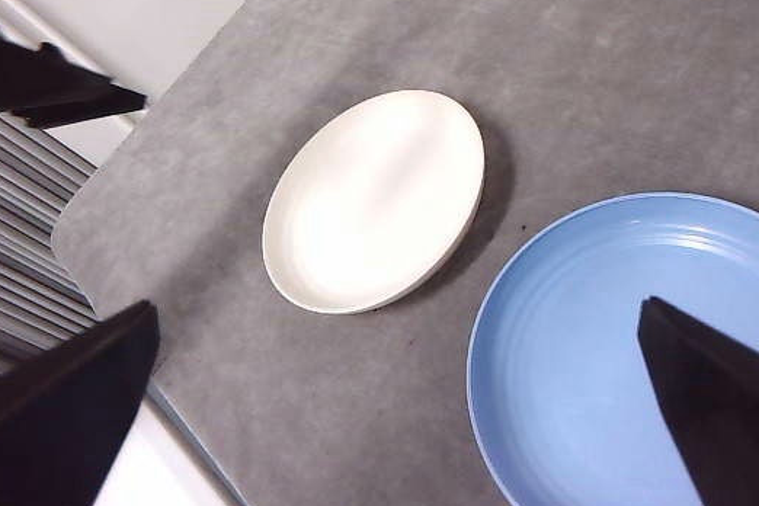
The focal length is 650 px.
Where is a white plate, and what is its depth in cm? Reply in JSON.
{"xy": [374, 198], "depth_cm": 53.1}
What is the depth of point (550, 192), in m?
0.45
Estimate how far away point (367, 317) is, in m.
0.48
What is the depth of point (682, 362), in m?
0.10
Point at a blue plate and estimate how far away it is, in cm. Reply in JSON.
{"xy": [583, 339], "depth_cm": 37.4}
